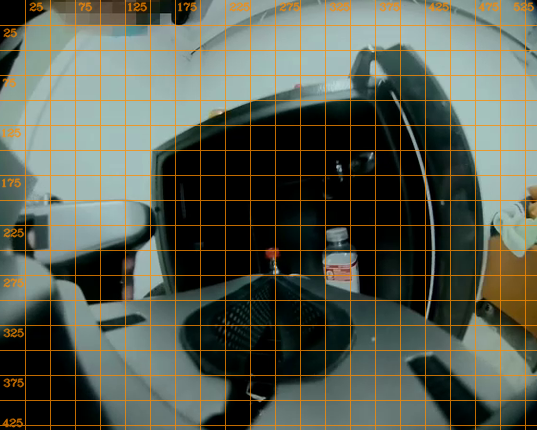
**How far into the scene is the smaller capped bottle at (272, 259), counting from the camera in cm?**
about 29.4 centimeters

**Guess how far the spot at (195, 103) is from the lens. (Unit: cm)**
about 90.8 centimeters

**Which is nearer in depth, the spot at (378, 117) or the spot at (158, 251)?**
the spot at (378, 117)

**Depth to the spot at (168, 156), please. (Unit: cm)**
about 19.7 centimeters

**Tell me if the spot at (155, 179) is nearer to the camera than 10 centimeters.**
no

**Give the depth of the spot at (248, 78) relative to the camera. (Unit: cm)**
about 76.4 centimeters

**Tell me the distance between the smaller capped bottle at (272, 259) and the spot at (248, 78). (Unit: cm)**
about 115.3 centimeters

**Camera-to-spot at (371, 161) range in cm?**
about 14.9 centimeters

